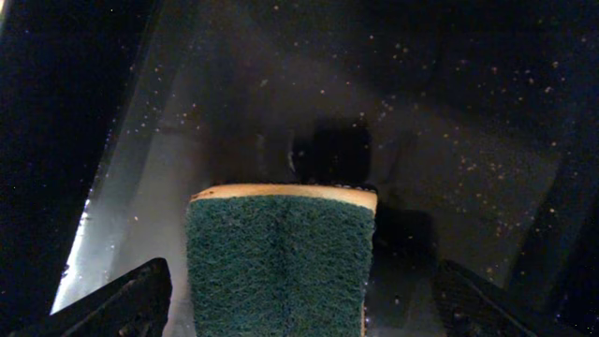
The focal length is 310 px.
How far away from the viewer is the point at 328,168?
11.7 centimetres

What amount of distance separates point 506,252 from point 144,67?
0.521ft

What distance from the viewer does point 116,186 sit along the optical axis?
126 mm

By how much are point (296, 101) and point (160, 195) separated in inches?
2.62

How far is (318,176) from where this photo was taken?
118 mm

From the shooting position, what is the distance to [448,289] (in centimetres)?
8.6

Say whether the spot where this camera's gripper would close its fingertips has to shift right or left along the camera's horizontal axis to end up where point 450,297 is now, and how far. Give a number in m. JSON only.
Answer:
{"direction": "right", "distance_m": 0.043}

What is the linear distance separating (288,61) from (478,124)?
75mm

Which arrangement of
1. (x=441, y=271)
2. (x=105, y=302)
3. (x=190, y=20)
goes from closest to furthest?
1. (x=105, y=302)
2. (x=441, y=271)
3. (x=190, y=20)

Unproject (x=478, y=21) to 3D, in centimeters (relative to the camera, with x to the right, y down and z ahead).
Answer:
(6.5, -5.4, 11.1)

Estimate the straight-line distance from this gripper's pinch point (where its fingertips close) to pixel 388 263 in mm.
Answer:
40

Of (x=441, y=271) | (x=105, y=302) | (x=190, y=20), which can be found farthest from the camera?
(x=190, y=20)

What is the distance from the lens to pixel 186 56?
4.79 inches

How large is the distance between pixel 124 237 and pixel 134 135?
0.141 feet

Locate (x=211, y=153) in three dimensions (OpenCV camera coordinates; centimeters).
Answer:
(-3.6, -0.7, 12.2)

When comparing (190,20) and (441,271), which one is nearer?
(441,271)

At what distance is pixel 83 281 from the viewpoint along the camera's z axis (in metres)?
0.13

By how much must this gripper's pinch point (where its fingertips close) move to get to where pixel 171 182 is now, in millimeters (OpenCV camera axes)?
(-52, -29, 27)

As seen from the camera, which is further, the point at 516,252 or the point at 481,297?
the point at 516,252

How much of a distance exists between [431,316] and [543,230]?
0.05 metres

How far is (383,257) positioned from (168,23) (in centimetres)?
12.6

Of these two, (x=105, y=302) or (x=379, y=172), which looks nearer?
(x=105, y=302)

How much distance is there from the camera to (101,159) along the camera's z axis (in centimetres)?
12.6

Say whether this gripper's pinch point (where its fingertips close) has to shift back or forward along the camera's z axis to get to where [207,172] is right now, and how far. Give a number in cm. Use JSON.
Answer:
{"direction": "forward", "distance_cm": 2.7}

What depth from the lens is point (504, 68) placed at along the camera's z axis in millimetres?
110

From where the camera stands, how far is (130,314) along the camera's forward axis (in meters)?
0.07

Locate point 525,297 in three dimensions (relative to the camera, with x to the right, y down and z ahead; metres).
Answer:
(0.083, 0.047, 0.112)
